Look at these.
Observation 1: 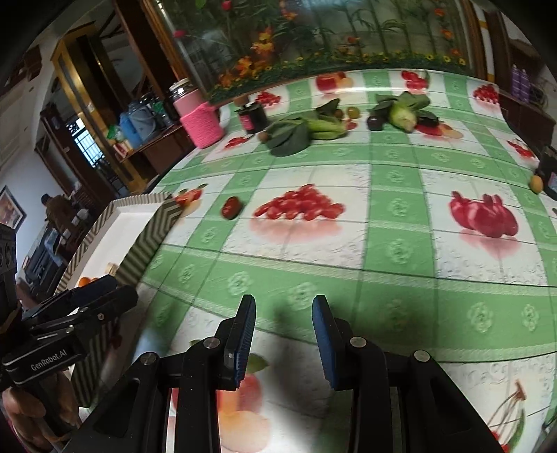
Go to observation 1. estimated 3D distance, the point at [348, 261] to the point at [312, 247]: 3.4 centimeters
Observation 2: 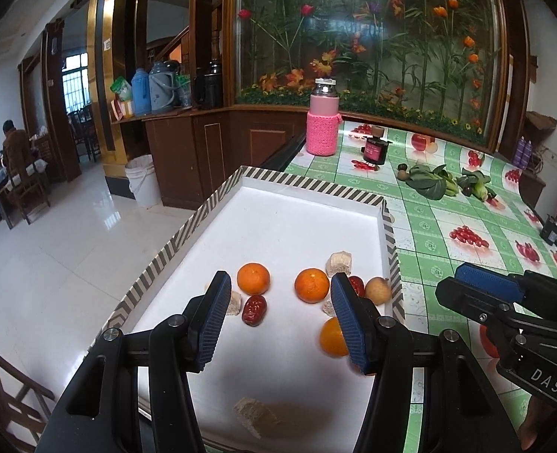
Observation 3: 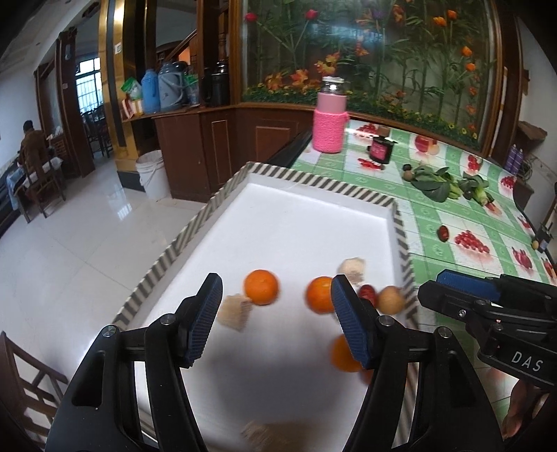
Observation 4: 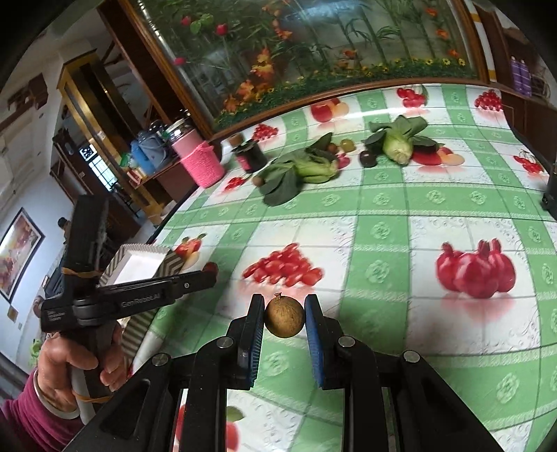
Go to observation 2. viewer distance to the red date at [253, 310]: 18.3 centimeters
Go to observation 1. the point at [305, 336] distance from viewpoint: 13.4 centimeters
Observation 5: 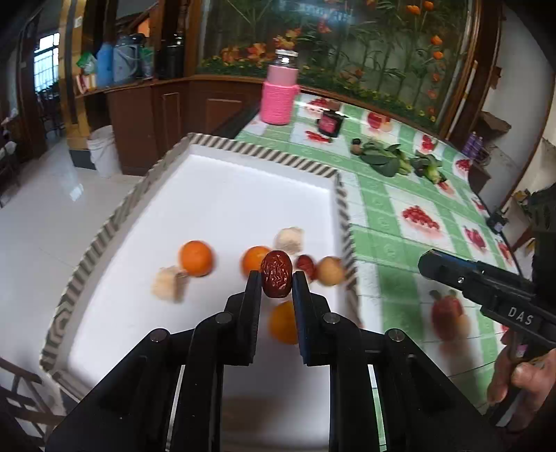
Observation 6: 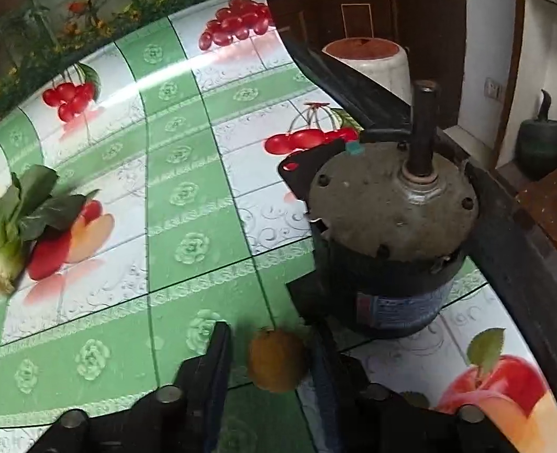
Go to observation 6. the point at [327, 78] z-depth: 26.3 centimeters
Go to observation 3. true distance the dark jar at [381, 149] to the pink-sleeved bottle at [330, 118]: 14.5 centimeters
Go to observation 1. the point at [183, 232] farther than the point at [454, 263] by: 13.4 centimeters
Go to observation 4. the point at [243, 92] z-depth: 102.2 centimeters
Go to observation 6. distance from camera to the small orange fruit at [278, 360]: 10.9 centimeters
